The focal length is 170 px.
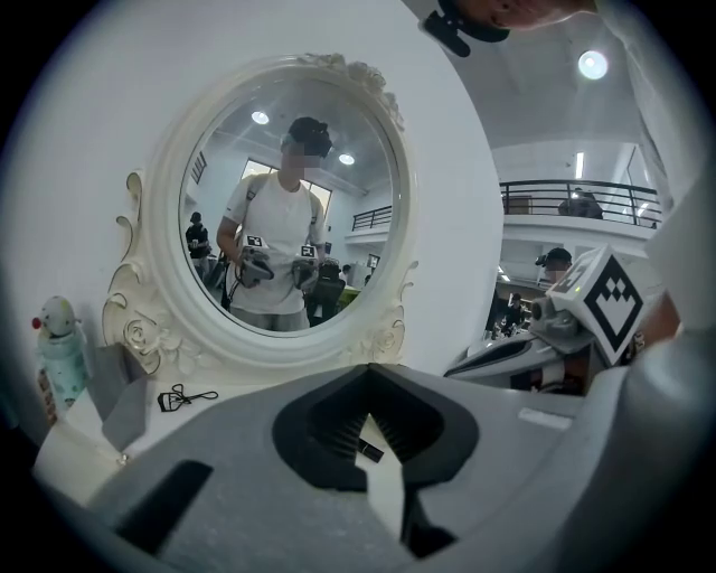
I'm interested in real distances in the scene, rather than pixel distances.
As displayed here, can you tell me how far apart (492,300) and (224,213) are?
190.6cm

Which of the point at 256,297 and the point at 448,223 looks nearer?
the point at 256,297

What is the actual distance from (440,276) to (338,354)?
477 mm

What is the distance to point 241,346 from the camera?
23.3 centimetres

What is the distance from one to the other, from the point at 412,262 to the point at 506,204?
156.05 inches

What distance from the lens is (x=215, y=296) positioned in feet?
0.771

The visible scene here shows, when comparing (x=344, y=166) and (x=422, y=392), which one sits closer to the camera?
(x=422, y=392)

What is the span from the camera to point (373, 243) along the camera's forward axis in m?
0.421

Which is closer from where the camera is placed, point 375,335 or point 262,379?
point 262,379

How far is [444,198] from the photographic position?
54.8 centimetres

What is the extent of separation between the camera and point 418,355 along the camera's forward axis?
63.4cm

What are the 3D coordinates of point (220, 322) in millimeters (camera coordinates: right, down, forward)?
(-224, 62, 218)

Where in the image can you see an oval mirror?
[293, 213]

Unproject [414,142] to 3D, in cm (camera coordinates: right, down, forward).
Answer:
(15.2, -41.7, 40.2)

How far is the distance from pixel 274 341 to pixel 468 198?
94.8 centimetres

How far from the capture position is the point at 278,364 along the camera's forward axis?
0.900 ft

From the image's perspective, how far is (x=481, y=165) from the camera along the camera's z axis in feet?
2.678

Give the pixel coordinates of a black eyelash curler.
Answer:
[181, 398]

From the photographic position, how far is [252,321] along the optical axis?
27.7 centimetres
